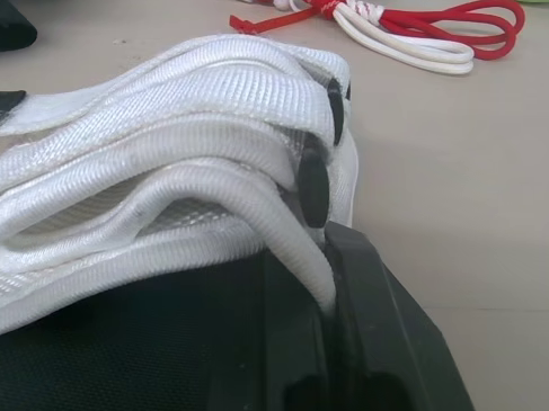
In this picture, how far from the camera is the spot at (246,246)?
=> About 3 inches from the camera.
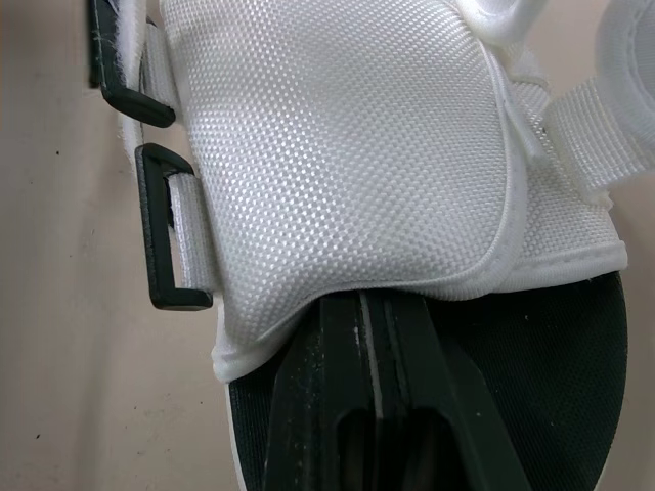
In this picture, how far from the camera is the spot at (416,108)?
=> About 3 inches from the camera.
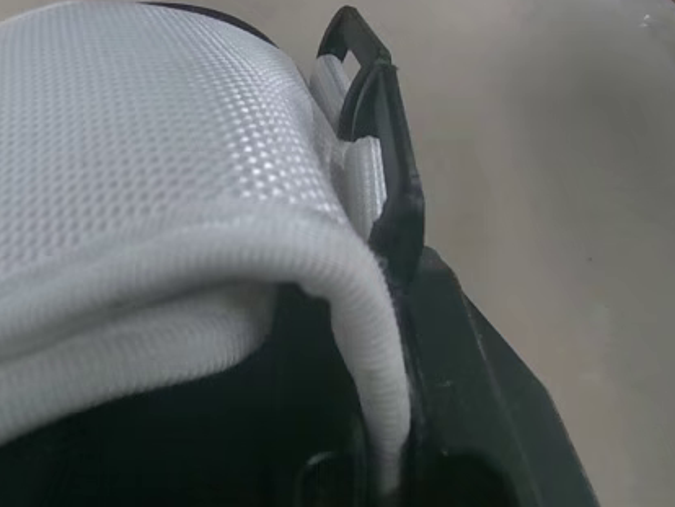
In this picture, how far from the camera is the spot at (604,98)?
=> About 8 inches from the camera.
